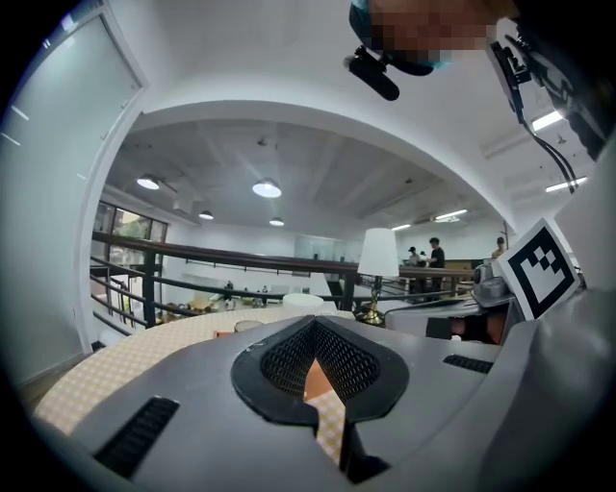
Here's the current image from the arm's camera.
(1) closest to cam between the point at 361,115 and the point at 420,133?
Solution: point at 361,115
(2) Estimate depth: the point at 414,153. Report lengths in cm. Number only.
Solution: 109.1
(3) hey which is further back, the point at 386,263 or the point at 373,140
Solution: point at 373,140
